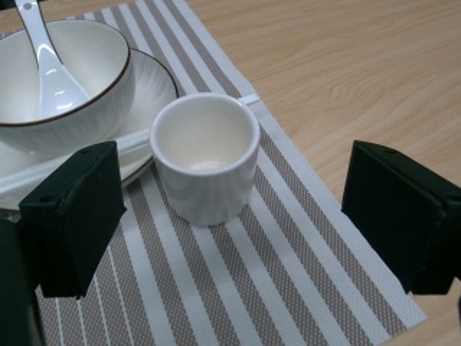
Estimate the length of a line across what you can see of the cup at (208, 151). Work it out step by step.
Physical span ≈ 8.5 cm
Opposite edges: (194, 95), (226, 221)
Span in pixels = √((226 - 194)² + (221 - 95)²) = 130 px
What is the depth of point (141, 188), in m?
0.241
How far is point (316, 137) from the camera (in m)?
0.264
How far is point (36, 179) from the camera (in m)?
0.204
